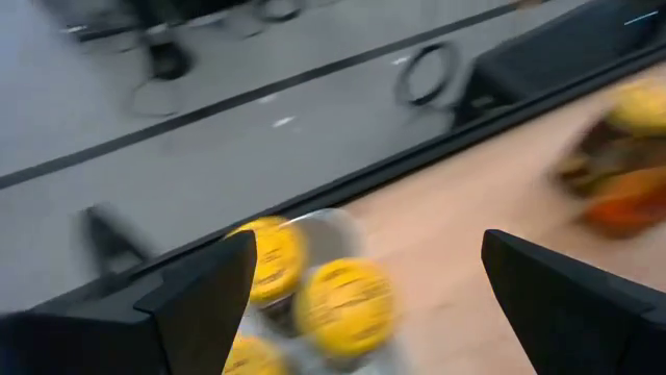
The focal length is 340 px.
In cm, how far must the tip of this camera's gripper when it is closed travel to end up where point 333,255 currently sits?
13.9

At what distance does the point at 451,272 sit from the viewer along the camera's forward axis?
0.294m

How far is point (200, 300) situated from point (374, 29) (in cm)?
201.8

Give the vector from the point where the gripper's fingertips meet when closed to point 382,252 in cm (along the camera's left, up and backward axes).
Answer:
(-3.2, -3.6, -19.6)

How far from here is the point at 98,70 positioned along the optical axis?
69.22 inches

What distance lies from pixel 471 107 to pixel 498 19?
1.347 meters

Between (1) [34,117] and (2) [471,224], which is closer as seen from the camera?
(2) [471,224]

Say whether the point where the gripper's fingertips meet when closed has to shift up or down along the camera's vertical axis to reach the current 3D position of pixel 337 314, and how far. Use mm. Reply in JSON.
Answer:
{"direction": "down", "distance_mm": 43}

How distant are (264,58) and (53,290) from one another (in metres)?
1.331

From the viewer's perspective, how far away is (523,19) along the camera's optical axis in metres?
1.862

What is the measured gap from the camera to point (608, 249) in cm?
30.3

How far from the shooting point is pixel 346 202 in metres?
0.333

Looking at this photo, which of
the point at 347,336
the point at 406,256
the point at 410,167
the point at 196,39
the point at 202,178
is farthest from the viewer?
the point at 196,39

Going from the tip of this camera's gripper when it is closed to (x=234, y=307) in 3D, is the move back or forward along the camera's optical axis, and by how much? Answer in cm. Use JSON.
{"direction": "back", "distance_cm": 1.8}

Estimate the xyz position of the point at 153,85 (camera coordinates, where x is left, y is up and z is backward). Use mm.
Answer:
(910, 524, -1669)

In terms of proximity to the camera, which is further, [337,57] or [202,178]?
[337,57]

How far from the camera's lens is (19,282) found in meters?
1.149

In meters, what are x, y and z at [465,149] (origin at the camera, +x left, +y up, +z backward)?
(-0.141, 0.045, -0.365)

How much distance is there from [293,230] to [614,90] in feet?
1.472

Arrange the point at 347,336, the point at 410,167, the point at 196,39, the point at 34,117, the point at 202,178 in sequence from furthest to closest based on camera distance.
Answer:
the point at 196,39
the point at 34,117
the point at 202,178
the point at 410,167
the point at 347,336

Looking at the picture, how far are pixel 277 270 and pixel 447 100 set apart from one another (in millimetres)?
1521

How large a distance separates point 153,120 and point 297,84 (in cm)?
68.3

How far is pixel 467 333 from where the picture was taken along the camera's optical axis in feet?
0.878

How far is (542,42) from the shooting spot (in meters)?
0.829

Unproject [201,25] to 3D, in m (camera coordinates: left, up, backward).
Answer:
(0.777, 0.956, -1.933)

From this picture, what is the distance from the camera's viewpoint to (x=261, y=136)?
1.454 m

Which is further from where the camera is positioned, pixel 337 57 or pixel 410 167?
pixel 337 57
